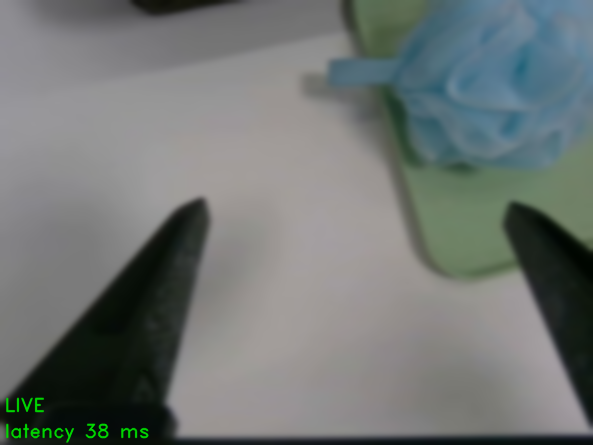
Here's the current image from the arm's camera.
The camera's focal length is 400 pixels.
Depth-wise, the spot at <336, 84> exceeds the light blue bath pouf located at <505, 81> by 7.3 cm.
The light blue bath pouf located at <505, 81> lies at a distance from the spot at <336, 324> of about 19.0 cm.
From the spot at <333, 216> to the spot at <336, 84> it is 9.6 cm.
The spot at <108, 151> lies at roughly 31.9 cm from the camera.
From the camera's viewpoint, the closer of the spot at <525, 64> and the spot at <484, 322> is the spot at <525, 64>.
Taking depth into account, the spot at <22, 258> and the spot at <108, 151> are 9.9 cm apart.
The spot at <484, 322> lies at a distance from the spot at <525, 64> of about 17.6 cm.
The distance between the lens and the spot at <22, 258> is 30.4 cm.
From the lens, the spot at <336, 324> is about 28.6 cm away.
